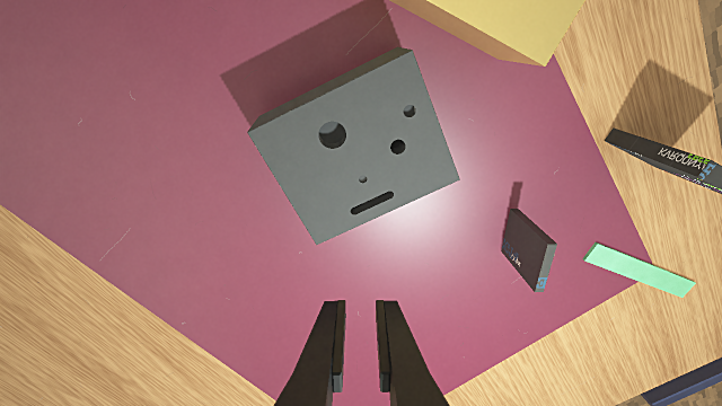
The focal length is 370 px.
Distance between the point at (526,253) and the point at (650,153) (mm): 124
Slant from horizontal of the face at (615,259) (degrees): 0
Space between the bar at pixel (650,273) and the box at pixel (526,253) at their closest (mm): 87
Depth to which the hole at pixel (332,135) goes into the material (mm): 14
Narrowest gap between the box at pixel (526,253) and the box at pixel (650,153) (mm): 97
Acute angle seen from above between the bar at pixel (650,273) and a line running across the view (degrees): 24
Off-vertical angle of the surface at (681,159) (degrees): 0
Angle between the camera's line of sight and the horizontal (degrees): 65
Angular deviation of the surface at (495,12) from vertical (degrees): 90
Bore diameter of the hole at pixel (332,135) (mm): 20
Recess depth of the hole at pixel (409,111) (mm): 6
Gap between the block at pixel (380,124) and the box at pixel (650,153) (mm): 155
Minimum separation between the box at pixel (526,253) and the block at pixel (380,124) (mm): 92
